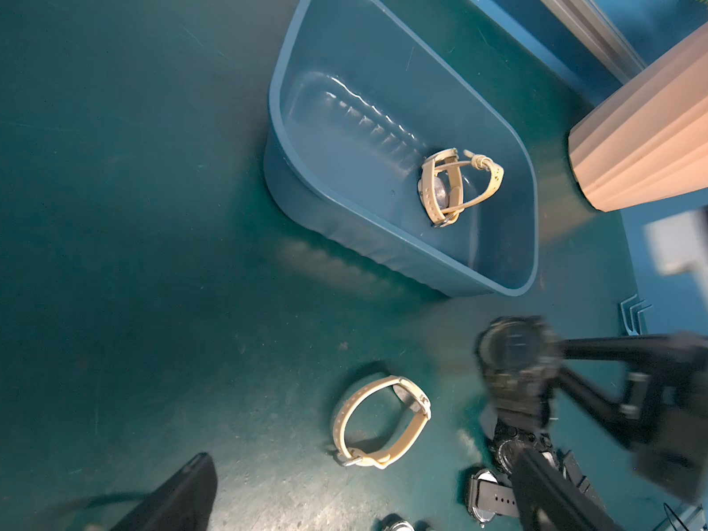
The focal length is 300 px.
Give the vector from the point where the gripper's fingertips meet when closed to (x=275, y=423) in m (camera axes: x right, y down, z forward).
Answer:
(-0.053, 0.038, 0.092)

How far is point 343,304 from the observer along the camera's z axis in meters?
0.226

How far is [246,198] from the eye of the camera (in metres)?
0.209

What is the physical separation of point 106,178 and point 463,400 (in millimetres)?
302

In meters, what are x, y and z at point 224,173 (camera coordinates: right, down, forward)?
(-0.087, -0.057, 0.206)

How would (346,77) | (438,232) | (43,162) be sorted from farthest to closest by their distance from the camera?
(438,232)
(346,77)
(43,162)

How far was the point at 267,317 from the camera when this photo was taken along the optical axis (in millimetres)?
197

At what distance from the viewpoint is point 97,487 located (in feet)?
0.462

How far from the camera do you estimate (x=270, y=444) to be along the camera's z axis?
180mm

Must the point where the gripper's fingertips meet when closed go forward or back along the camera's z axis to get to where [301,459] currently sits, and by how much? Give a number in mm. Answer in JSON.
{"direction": "forward", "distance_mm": 94}

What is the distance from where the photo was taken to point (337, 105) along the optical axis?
26.1 centimetres

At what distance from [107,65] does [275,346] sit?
18.6cm

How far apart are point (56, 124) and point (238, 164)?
90mm

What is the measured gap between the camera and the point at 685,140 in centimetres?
36.6

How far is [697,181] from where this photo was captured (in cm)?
39.2

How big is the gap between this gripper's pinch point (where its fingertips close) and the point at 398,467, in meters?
0.157

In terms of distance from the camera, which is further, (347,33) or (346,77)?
(346,77)

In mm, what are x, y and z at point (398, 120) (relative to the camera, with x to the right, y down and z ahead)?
(42, -127, 287)

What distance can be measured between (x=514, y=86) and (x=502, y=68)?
0.030 meters

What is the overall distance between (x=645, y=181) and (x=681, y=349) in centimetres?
38.6

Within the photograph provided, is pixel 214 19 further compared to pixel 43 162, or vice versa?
pixel 214 19

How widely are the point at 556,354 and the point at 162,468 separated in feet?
0.788

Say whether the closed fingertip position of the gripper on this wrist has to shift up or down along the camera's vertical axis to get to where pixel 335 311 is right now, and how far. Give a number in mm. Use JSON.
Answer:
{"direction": "up", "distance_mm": 23}

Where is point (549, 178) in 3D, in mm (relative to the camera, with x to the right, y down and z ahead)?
(292, -120, 438)

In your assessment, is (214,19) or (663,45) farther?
(663,45)

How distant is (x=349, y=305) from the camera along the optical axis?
228 millimetres

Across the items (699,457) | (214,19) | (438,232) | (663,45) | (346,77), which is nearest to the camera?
(699,457)
